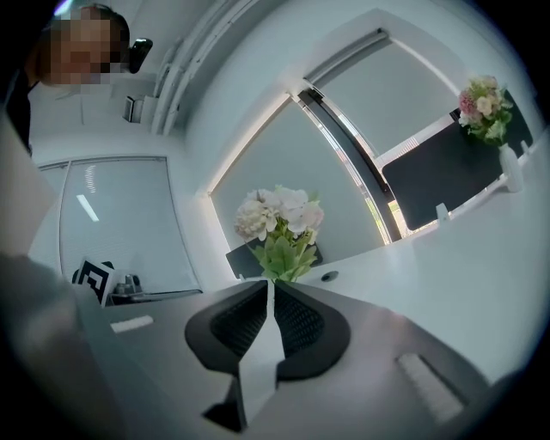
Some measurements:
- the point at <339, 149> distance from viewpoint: 23.4 inches
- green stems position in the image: <281, 257>
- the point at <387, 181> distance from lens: 12.7 inches
